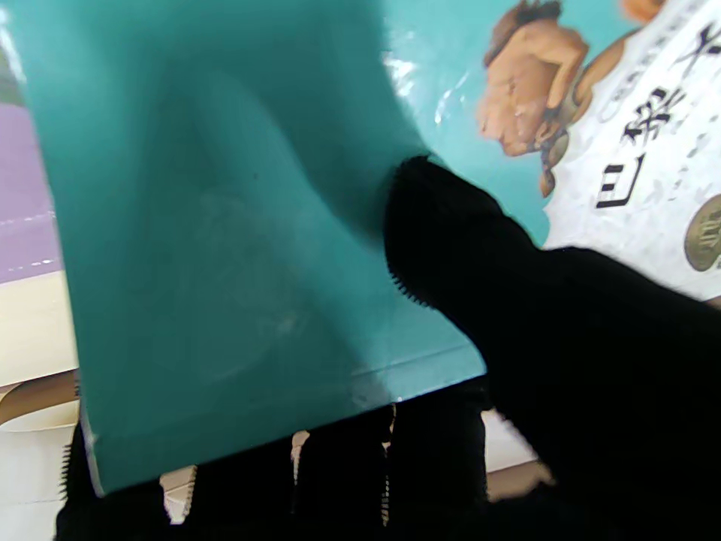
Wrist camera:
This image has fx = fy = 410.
Estimate the camera's range to the surface at x=58, y=406. Give it in centimeters. Reply in plain English. That's 38.7 cm.
Let me know how far beyond the surface at x=254, y=273 the surface at x=34, y=355 sits along the viewing direction. Give it in centimeters. Reply in plain English. 19.7 cm behind.
Estimate the camera's range to the surface at x=274, y=276. Give it in centimeters. Reply in plain English. Looks like 9.6 cm.
What's the range from the camera to the surface at x=297, y=175? Give it in centimeters. Reply in plain English. Approximately 9.5 cm.
Is the surface at x=17, y=339 out past 60 cm from the camera? No
